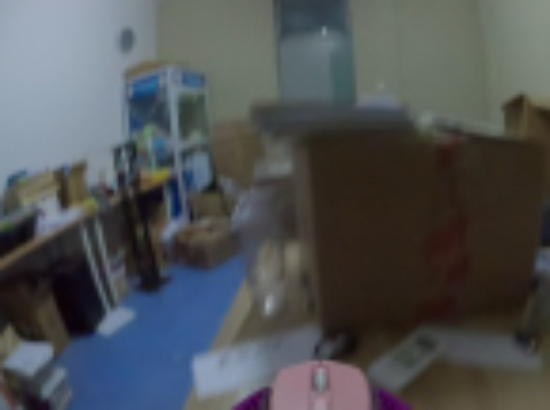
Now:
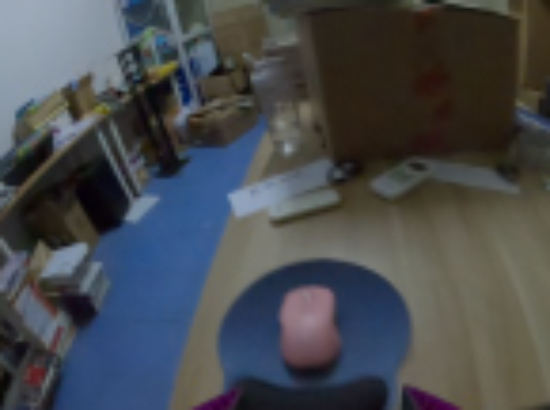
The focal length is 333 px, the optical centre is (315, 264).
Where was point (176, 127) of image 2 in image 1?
[162, 241]
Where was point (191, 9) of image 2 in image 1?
[192, 115]
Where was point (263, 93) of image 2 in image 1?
[247, 232]
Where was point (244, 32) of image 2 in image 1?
[241, 149]
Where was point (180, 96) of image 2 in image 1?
[170, 208]
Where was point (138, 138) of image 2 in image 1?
[122, 245]
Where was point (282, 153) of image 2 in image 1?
[262, 311]
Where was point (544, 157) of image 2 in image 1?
out of view
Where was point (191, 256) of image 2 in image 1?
[159, 386]
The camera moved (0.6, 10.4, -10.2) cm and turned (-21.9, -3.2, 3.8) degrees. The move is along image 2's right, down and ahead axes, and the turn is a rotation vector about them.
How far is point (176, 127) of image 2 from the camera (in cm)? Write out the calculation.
In image 1: (162, 241)
Lens distortion: too large to triangulate
Depth by eye: about 264.3 cm
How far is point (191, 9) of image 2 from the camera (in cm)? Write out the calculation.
In image 1: (192, 115)
Lens distortion: too large to triangulate
Depth by eye: about 272.6 cm
